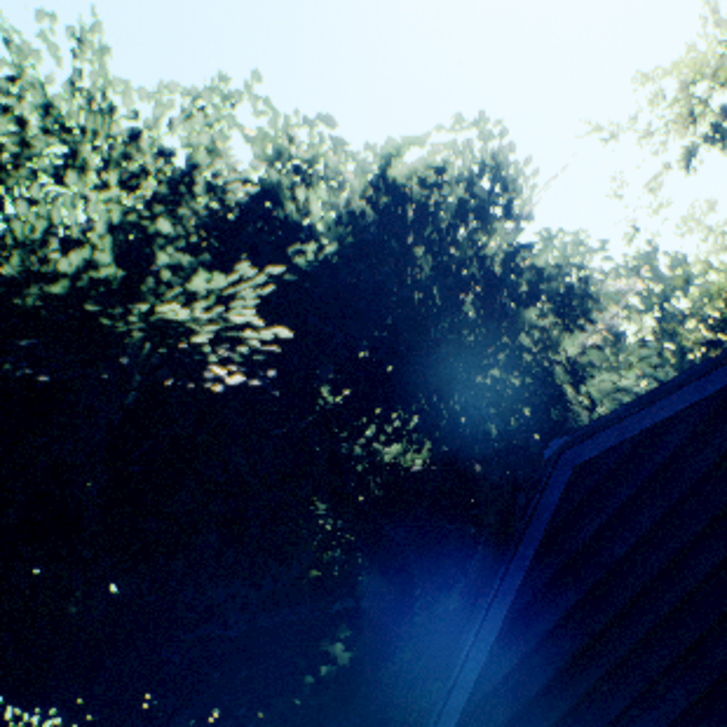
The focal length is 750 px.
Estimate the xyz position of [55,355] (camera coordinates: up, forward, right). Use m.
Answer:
(-0.01, 11.62, -4.30)

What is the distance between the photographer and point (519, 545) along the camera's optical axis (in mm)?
5369

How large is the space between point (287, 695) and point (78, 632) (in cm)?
609

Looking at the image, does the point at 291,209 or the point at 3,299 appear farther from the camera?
the point at 291,209

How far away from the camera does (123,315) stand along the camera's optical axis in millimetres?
12372

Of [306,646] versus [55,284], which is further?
[306,646]

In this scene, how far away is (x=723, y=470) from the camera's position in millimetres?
5251

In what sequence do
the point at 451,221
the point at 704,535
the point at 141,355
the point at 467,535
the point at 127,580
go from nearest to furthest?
the point at 704,535, the point at 141,355, the point at 127,580, the point at 451,221, the point at 467,535

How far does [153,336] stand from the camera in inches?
535

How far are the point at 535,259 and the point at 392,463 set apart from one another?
1076cm

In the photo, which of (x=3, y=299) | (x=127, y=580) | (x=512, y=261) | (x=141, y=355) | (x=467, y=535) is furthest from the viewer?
(x=467, y=535)

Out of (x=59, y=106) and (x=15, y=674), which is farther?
(x=15, y=674)

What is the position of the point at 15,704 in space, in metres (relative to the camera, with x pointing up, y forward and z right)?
(-8.71, 19.15, -8.72)

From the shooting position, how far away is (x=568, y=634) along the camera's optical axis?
549 centimetres

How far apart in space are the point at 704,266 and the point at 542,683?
125 feet

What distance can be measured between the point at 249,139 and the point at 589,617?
23.0 meters

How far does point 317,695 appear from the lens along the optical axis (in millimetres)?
20539

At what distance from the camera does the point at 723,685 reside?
482 cm

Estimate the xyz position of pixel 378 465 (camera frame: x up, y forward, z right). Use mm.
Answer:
(-3509, 25026, 591)

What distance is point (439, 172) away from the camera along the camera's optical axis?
66.3 feet

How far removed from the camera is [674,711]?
4931mm

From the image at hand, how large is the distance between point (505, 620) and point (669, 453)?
1802mm

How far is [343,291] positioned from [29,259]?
7.89 meters
